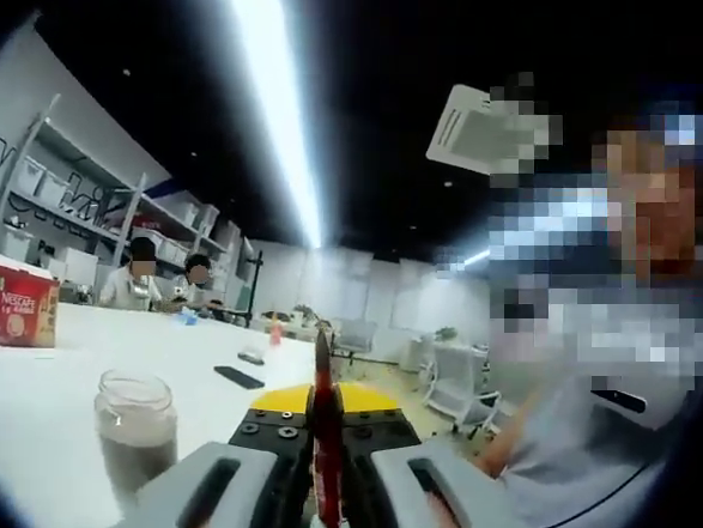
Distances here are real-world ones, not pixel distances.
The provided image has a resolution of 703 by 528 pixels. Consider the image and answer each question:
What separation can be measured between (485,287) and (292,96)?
5183 millimetres

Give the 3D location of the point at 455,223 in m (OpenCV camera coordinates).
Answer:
(1.595, -0.621, 3.601)

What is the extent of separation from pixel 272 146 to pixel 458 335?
477.1cm

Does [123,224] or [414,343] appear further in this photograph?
[414,343]

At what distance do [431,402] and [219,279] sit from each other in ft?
13.733

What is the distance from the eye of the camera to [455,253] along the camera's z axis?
16.476 feet

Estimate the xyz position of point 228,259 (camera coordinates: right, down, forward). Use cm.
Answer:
(-248.5, -10.5, 468.8)

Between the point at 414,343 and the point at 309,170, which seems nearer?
the point at 309,170

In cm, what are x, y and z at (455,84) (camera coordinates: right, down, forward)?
(81.0, -134.1, 142.3)

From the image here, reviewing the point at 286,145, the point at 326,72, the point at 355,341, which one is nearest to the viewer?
the point at 326,72

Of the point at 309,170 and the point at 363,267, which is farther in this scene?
the point at 363,267

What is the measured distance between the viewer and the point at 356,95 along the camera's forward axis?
69.14 inches

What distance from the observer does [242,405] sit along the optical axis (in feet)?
1.576

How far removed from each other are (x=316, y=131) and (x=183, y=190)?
9.035 ft

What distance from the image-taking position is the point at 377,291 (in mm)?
5173

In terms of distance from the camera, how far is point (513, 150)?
1.707 m

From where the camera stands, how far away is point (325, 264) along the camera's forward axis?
5369 mm

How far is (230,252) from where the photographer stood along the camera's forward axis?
4739mm

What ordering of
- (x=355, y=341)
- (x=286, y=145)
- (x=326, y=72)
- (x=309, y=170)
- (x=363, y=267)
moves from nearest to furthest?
(x=326, y=72), (x=286, y=145), (x=309, y=170), (x=355, y=341), (x=363, y=267)

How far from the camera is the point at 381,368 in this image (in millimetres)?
4659

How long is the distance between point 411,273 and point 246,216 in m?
3.577

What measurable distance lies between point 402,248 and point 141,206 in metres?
4.606

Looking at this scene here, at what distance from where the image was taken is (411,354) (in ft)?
15.220
